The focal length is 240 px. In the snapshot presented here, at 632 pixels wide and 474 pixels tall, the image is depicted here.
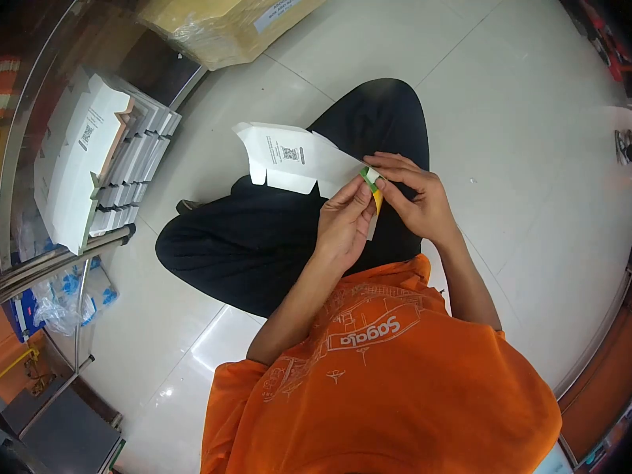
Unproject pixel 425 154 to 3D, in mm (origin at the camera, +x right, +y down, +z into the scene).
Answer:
(205, -153, 401)

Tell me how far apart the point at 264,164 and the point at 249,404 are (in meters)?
0.42

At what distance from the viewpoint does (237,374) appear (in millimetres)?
311

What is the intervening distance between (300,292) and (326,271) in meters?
0.05

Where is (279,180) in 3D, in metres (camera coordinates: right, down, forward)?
(-0.074, -0.116, 0.479)

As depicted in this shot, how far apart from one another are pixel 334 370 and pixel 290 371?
3.90 inches

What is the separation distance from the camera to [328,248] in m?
0.31

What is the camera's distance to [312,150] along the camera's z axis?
400 mm

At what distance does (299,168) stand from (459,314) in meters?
0.38

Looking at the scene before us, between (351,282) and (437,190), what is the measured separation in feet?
0.76

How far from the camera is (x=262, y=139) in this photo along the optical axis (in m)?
0.41

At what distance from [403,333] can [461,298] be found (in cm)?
14.0

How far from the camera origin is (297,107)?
20.91 inches

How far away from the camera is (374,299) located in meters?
0.30

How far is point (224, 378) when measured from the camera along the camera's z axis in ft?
1.00

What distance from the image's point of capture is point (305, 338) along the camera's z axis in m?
0.35

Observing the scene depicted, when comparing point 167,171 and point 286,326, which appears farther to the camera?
point 167,171

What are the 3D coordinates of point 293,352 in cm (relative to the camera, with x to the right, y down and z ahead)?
(-3.2, 17.2, 33.0)

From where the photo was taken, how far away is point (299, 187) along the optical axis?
0.47m
